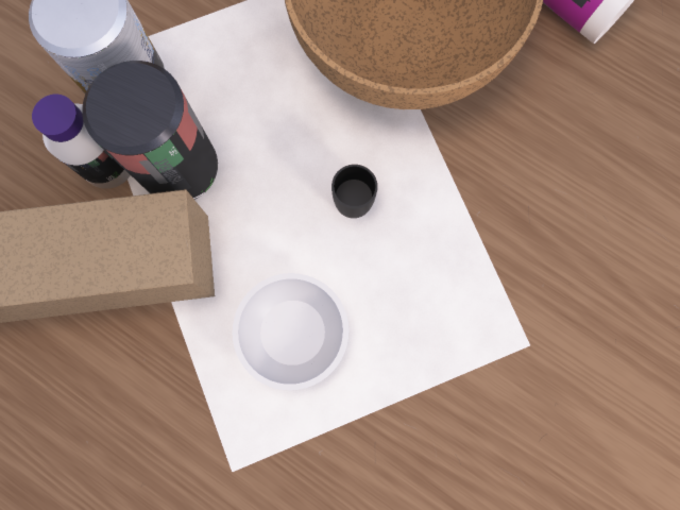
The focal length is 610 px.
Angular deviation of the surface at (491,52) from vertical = 39 degrees
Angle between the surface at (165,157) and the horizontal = 90 degrees
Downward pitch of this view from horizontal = 79 degrees
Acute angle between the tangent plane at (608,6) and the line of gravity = 48 degrees
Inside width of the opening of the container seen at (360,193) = 1.3 in
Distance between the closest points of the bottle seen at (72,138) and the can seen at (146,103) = 0.2 in
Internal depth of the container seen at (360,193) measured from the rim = 1.2 in
